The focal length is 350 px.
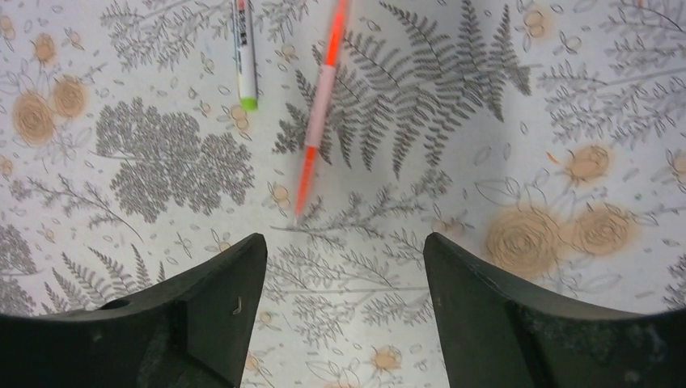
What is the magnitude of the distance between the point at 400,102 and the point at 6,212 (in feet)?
1.119

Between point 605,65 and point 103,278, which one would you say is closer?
point 605,65

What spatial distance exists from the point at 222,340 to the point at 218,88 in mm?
182

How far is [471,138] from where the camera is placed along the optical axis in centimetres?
20.2

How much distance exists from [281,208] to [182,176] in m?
0.078

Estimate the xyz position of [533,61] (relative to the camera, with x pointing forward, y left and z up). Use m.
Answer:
(0.188, -0.102, 0.074)

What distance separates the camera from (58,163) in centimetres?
27.3

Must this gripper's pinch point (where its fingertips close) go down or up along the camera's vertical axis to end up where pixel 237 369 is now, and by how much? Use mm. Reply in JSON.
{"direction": "down", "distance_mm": 39}

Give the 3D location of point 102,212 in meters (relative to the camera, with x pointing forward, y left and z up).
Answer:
(0.272, 0.191, -0.011)

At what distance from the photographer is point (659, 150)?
182 mm

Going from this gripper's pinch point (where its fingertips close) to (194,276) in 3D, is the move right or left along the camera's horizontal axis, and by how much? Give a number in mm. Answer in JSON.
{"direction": "left", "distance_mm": 41}

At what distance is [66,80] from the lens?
25.8 cm

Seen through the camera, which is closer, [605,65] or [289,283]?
[605,65]

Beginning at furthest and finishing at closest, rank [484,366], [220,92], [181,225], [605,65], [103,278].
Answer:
[103,278]
[181,225]
[220,92]
[605,65]
[484,366]

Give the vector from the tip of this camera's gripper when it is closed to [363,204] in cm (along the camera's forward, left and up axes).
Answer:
(7.4, -1.2, 1.4)

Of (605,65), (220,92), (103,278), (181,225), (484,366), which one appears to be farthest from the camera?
(103,278)

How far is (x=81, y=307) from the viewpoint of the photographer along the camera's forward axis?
294mm

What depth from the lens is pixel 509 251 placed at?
20.8cm

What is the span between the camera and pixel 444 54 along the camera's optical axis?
0.198m

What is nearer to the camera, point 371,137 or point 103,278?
point 371,137

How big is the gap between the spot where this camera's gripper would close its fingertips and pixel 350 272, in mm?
89

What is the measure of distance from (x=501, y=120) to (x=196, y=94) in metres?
0.195

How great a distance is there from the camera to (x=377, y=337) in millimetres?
237

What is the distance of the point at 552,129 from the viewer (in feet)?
0.630

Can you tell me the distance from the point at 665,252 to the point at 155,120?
327 mm

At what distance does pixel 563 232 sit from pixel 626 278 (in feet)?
0.141

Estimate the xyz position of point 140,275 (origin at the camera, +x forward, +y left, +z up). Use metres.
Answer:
(0.274, 0.162, -0.061)
